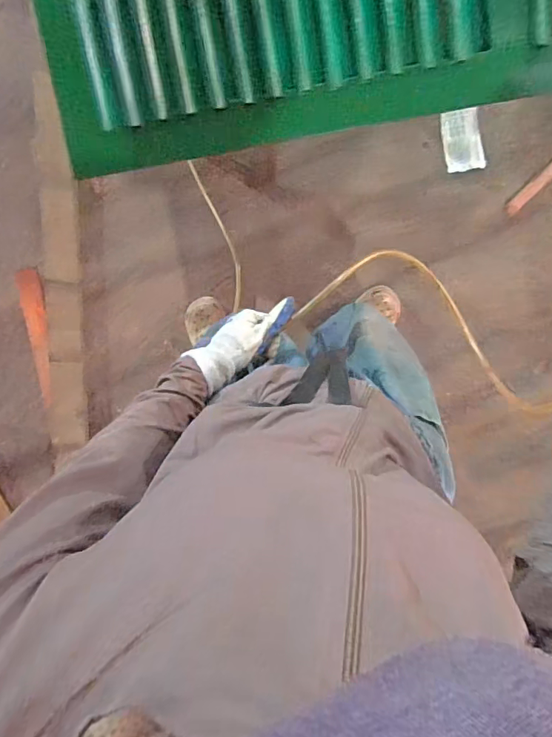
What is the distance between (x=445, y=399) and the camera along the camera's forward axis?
139.3 cm

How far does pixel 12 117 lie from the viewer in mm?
1224

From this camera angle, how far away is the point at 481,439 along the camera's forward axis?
4.432 ft

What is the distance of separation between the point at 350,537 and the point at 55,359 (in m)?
1.334

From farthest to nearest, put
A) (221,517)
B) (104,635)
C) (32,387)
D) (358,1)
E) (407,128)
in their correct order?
(32,387) > (407,128) > (358,1) > (221,517) > (104,635)

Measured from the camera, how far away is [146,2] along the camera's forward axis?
0.556m

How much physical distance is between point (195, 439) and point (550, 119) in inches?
47.68

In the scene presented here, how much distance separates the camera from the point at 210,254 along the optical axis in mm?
1298

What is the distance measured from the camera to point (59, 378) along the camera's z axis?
1.410 meters

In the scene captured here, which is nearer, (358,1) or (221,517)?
(221,517)

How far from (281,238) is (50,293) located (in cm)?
69.2

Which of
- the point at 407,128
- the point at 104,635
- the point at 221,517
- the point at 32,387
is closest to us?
the point at 104,635

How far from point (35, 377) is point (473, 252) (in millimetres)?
1372

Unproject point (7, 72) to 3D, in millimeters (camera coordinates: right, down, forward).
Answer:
(-743, -819, 1193)

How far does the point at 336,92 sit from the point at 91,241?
95.2 centimetres

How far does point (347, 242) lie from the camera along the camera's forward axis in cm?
127.5

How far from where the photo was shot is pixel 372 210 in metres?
1.262

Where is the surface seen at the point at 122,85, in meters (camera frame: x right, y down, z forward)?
(-0.208, -0.383, 0.589)

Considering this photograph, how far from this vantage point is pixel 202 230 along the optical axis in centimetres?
127.7

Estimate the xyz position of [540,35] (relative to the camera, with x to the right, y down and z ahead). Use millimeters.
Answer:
(328, -415, 545)

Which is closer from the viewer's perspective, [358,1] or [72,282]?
[358,1]

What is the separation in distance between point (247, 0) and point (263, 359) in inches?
18.19
